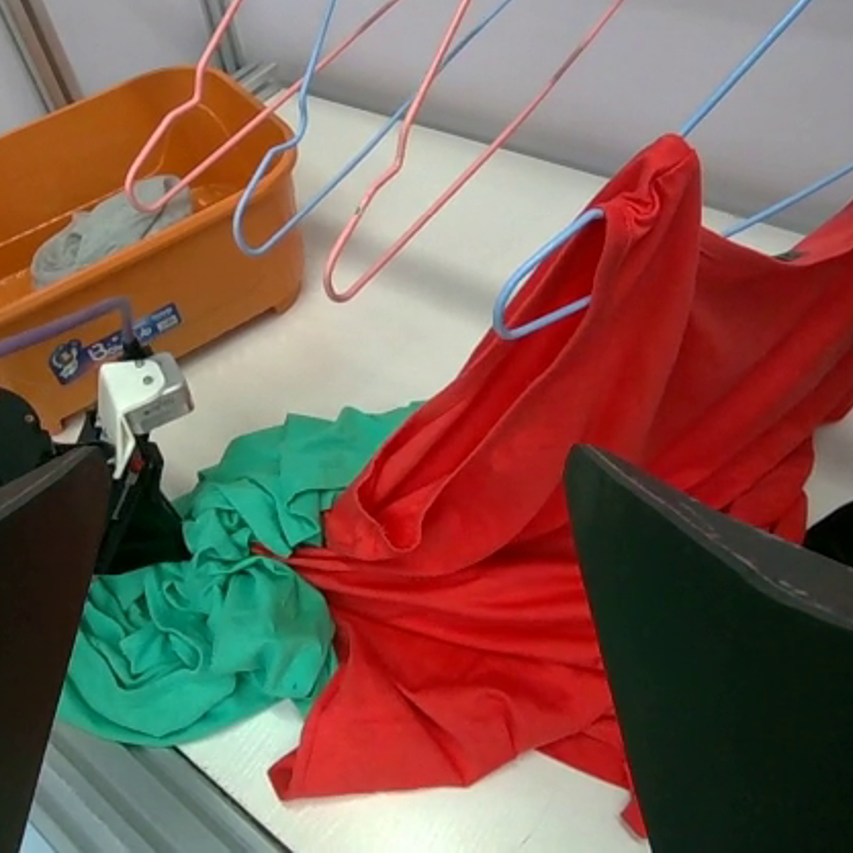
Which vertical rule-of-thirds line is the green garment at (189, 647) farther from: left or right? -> right
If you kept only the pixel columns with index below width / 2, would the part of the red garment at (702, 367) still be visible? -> no
